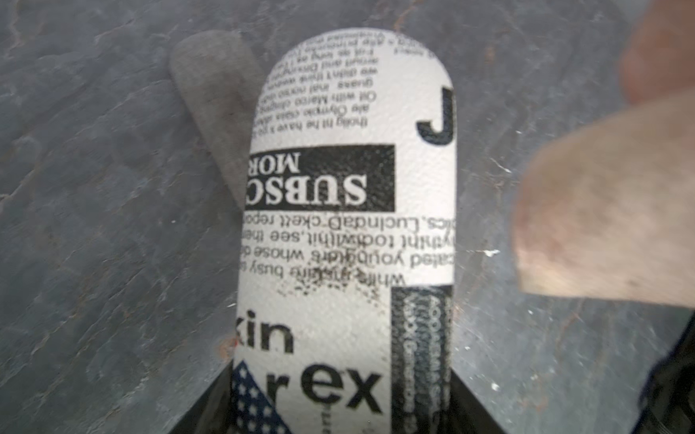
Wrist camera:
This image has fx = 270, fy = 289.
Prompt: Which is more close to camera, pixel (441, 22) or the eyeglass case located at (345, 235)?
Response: eyeglass case located at (345, 235)

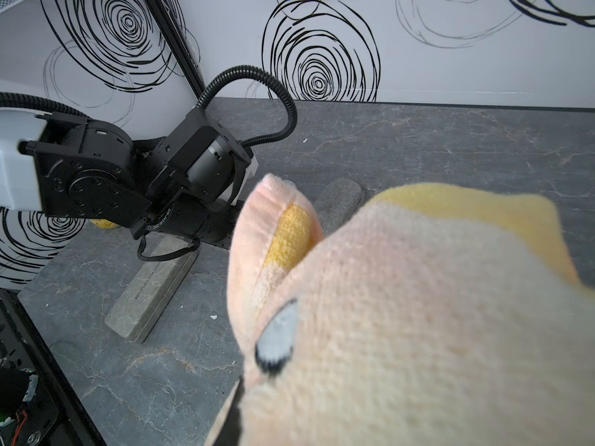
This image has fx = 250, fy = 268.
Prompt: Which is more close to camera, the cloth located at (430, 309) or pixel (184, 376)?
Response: cloth located at (430, 309)

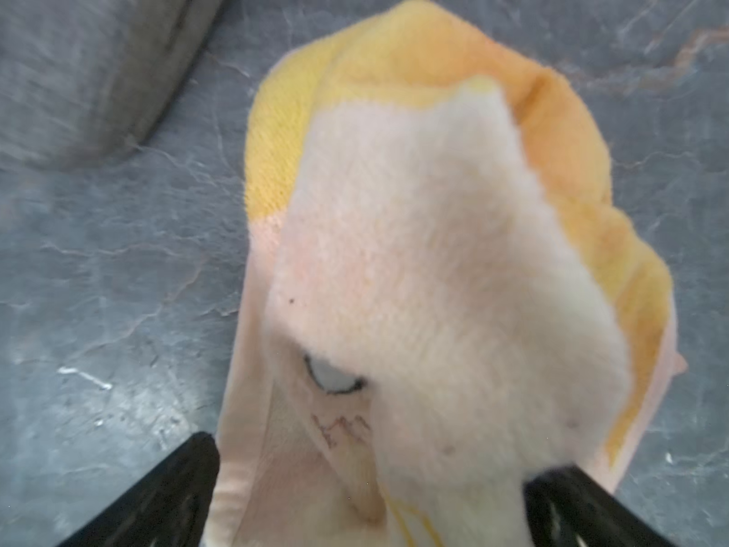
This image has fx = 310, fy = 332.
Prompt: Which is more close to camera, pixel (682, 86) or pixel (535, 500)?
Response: pixel (535, 500)

